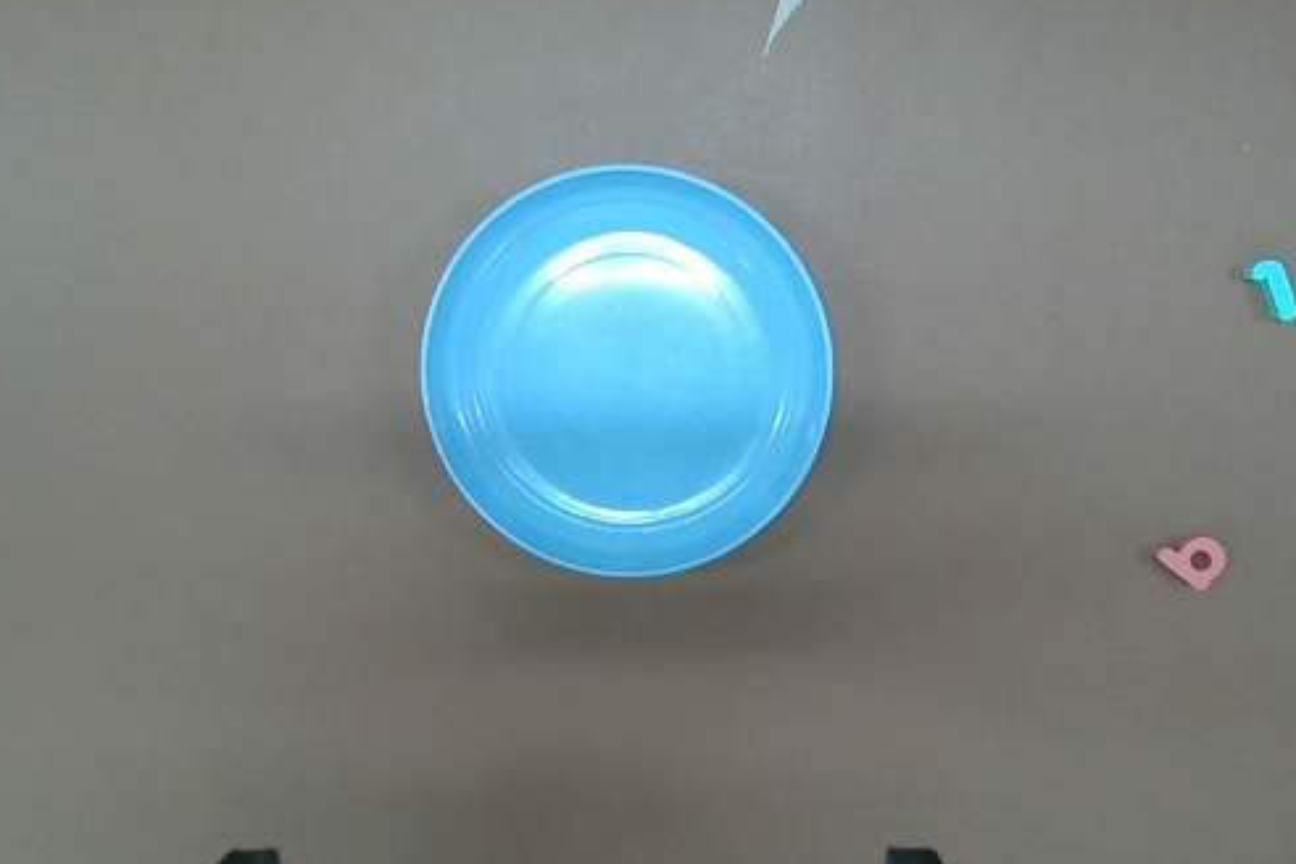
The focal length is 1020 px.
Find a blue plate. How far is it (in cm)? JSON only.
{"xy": [630, 370], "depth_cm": 51.0}
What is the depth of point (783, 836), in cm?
56.3
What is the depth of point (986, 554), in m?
0.528
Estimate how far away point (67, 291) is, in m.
0.514
